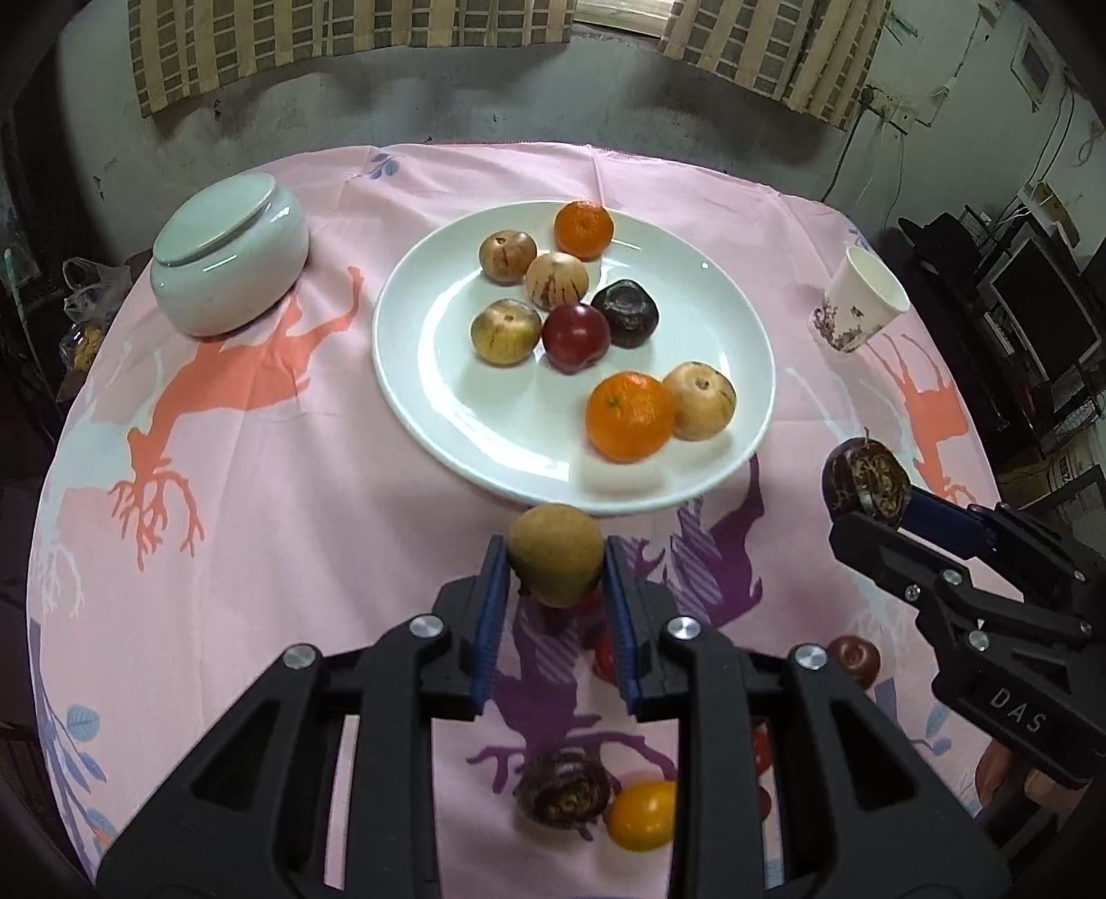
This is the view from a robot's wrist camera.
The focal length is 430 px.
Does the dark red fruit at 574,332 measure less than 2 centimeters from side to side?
no
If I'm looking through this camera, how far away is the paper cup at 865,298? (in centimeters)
roughly 24.9 centimeters
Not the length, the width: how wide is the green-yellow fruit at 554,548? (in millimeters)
roughly 28 millimeters
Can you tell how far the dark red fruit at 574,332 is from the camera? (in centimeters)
roughly 23.3 centimeters
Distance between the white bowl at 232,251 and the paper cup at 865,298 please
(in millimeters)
roughly 456 millimeters
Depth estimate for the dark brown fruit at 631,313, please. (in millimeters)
roughly 259 millimeters
